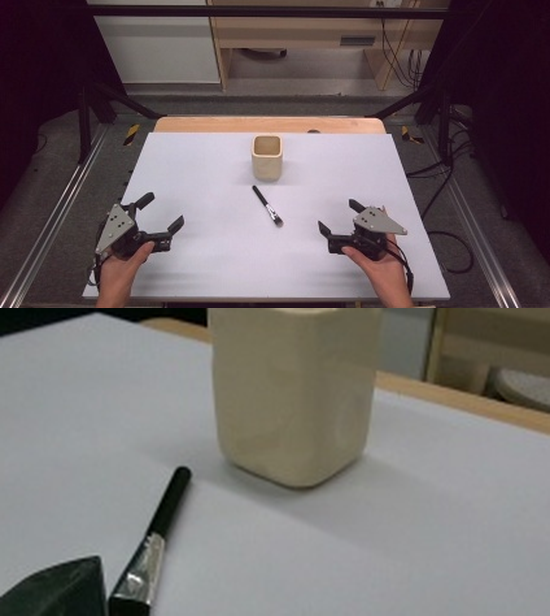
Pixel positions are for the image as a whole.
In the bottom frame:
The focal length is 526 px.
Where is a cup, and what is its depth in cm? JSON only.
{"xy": [295, 371], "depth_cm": 26.9}
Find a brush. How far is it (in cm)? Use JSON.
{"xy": [151, 557], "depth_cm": 25.7}
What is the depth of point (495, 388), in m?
1.90
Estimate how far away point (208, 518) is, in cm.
29.7
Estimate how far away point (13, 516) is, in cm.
29.4
